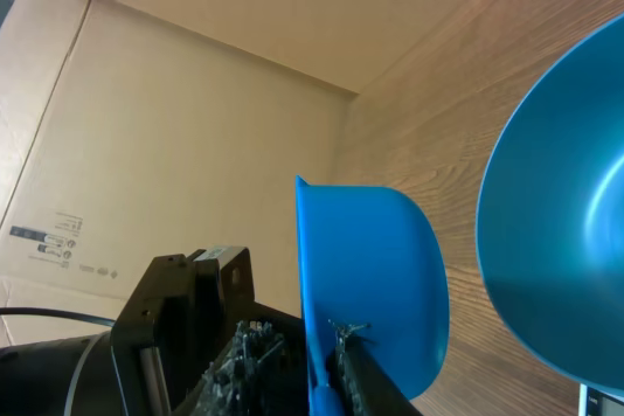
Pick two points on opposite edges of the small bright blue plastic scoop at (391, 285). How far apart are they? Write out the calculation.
True size ≈ 4.6 cm
Endpoints: (301, 291), (446, 283)
Size in pixels = √((446 - 301)² + (291 - 283)²) = 145 px
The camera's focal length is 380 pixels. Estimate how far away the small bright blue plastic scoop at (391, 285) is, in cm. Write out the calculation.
Distance = focal length × true size / size in pixels = 380 × 4.6 / 145 = 12.1 cm
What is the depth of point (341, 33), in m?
0.682
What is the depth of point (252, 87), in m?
0.860
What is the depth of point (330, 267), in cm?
11.2
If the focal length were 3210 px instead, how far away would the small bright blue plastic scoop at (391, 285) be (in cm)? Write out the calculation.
Distance = focal length × true size / size in pixels = 3210 × 4.6 / 145 = 101.8 cm
